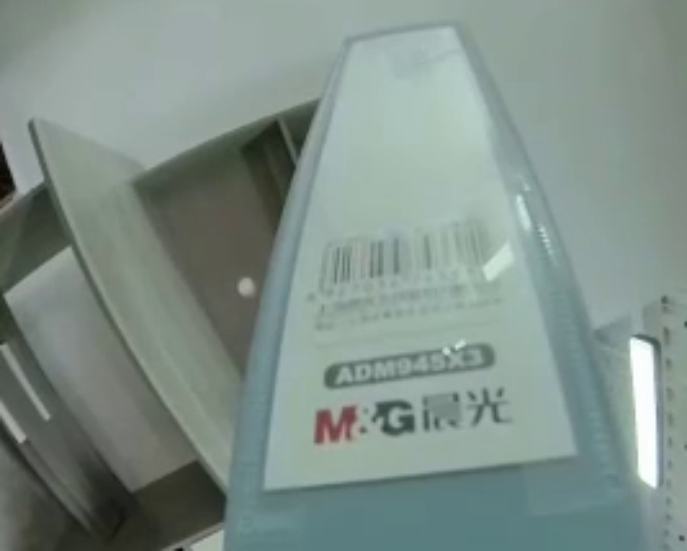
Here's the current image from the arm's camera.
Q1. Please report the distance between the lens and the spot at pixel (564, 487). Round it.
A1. That's 6 centimeters.

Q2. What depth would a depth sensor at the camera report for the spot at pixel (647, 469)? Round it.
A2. Its depth is about 189 centimeters.

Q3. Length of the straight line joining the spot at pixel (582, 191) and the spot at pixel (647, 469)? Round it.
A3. Roughly 220 centimeters in a straight line.

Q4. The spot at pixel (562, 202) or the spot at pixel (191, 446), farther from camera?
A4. The spot at pixel (562, 202) sits farther back.

